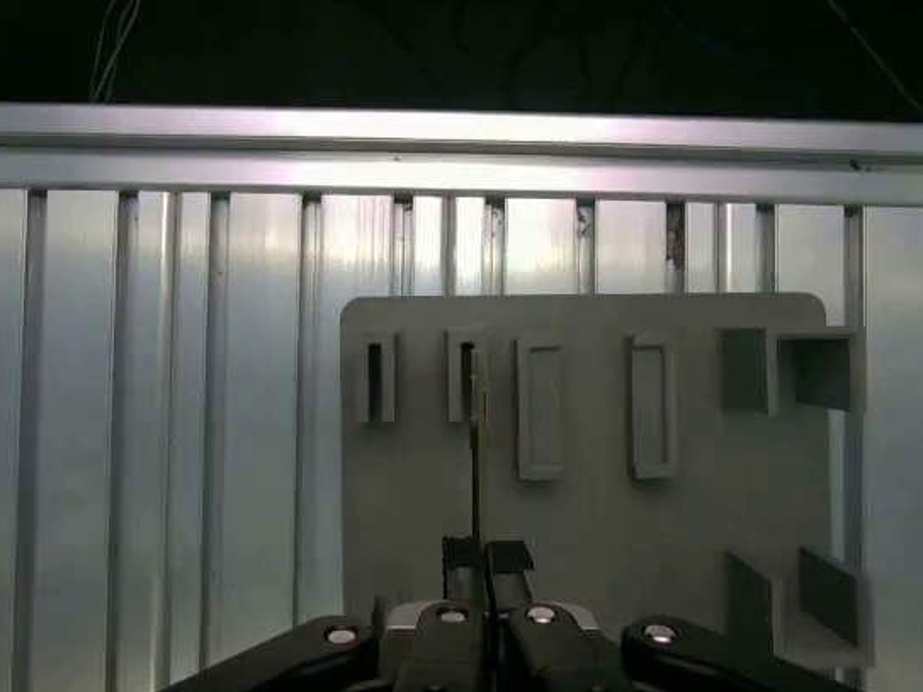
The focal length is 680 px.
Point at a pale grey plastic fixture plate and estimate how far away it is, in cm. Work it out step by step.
Pixel: (655, 451)
Edge pixels: (343, 485), (827, 480)
Size in the image = sqrt((827 - 343)^2 + (485 - 480)^2) = 484 px
True size ≈ 20.5 cm
Distance = focal length * true size / size in the image = 680 * 20.5 / 484 = 28.8 cm
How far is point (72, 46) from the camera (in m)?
1.110
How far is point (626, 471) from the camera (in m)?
0.282
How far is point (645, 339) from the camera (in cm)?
27.3
